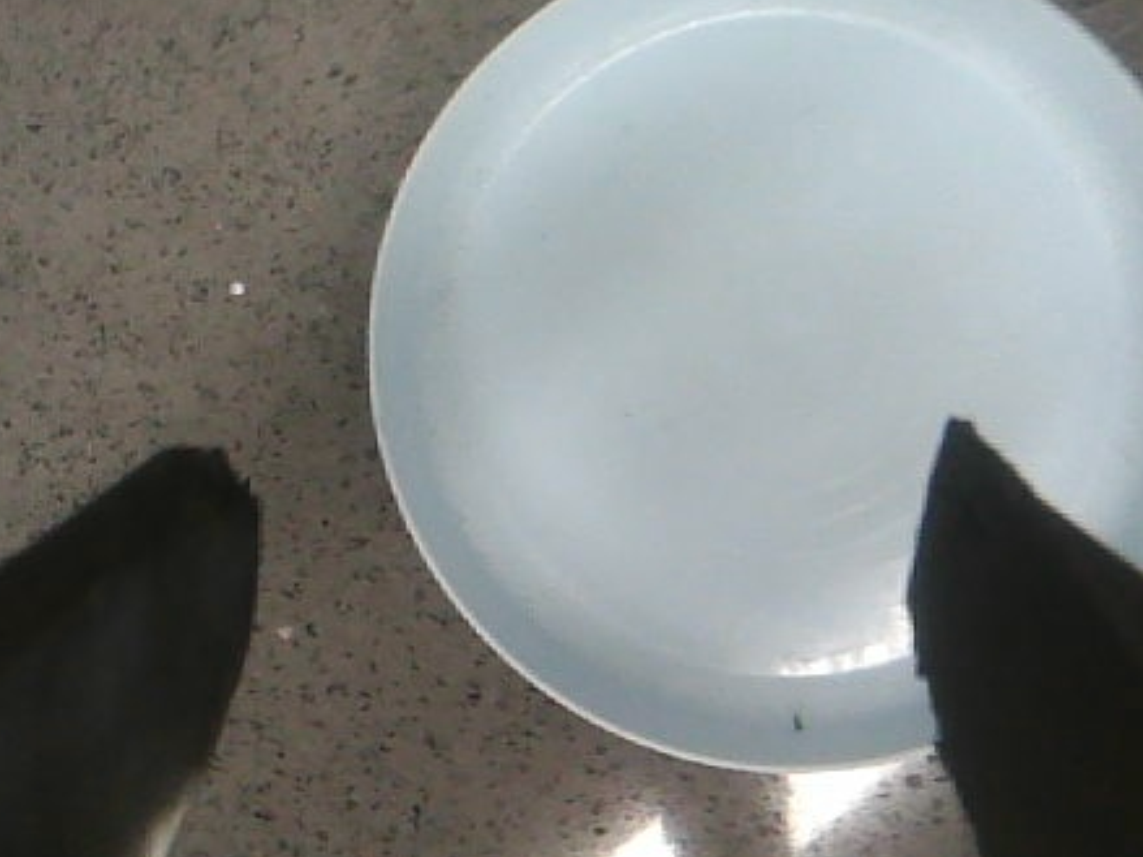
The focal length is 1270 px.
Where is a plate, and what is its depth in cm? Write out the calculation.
Pixel: (795, 196)
Endpoints: (444, 583), (1136, 87)
Apparent size = sqrt((1136 - 444)**2 + (583 - 87)**2) = 851 px
Physical size ~ 18.4 cm
Depth = focal length * physical size / apparent size = 1270 * 18.4 / 851 = 27.5 cm
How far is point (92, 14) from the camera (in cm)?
32.7
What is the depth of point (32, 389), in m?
0.31
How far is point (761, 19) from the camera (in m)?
0.30
